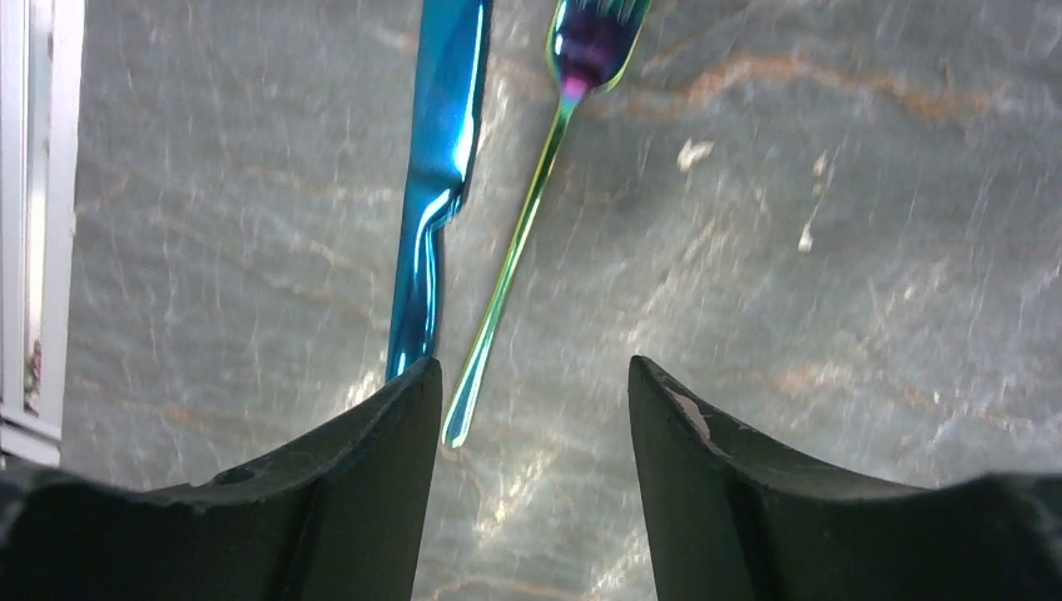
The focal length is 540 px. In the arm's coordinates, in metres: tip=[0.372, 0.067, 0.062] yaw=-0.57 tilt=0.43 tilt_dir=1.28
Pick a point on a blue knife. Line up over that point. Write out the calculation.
Blue knife: pixel (443, 107)
Where the gripper would land: (550, 288)
Error right in the image ≈ -0.033 m
Error up in the image ≈ 0.062 m
Image right, in the arm's axes = (cos(yaw), sin(yaw)) = (cos(-0.57), sin(-0.57)) = (0.842, -0.540)
Image up, in the arm's axes = (-sin(yaw), cos(yaw)) = (0.540, 0.842)
Move = error right × image right + error up × image up = -0.033 × (0.842, -0.540) + 0.062 × (0.540, 0.842) = (0.006, 0.070) m
Target = tip + move = (0.372, 0.067) + (0.006, 0.070) = (0.378, 0.137) m
Length of the move = √(0.006² + 0.070²) = 0.070 m
Lined up already (within 0.02 m)? 0.070 ≥ 0.02, so no
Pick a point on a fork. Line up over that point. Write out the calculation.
Fork: pixel (595, 28)
Where the gripper would land: (550, 288)
Error right in the image ≈ 0.013 m
Error up in the image ≈ 0.084 m
Image right, in the arm's axes = (cos(yaw), sin(yaw)) = (cos(-0.57), sin(-0.57)) = (0.842, -0.540)
Image up, in the arm's axes = (-sin(yaw), cos(yaw)) = (0.540, 0.842)
Move = error right × image right + error up × image up = 0.013 × (0.842, -0.540) + 0.084 × (0.540, 0.842) = (0.056, 0.064) m
Target = tip + move = (0.372, 0.067) + (0.056, 0.064) = (0.428, 0.131) m
Length of the move = √(0.056² + 0.064²) = 0.085 m
Lined up already (within 0.02 m)? 0.085 ≥ 0.02, so no
